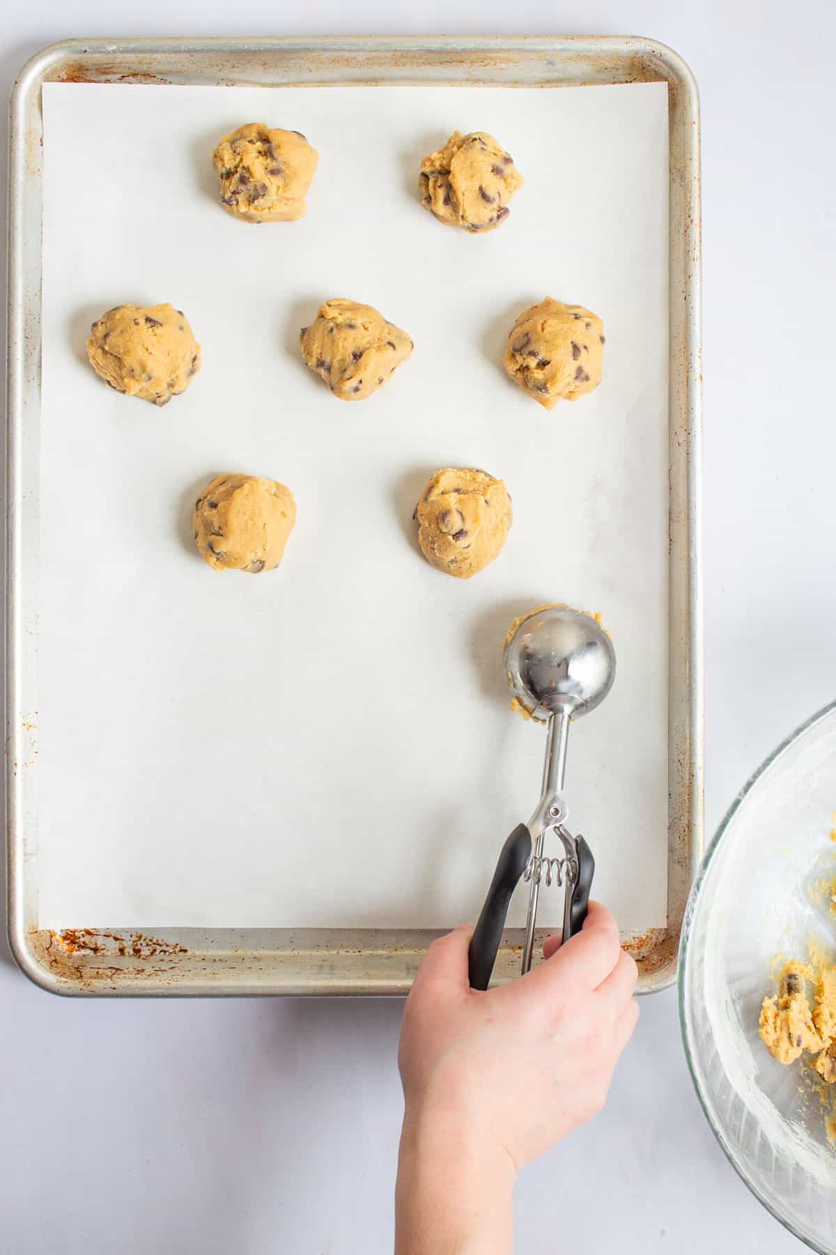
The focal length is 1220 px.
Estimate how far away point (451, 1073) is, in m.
0.513
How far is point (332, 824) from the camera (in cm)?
58.3
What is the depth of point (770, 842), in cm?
55.6
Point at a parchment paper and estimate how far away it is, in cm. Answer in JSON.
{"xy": [352, 624], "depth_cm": 58.5}
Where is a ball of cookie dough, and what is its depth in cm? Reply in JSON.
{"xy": [144, 351], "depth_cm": 56.7}
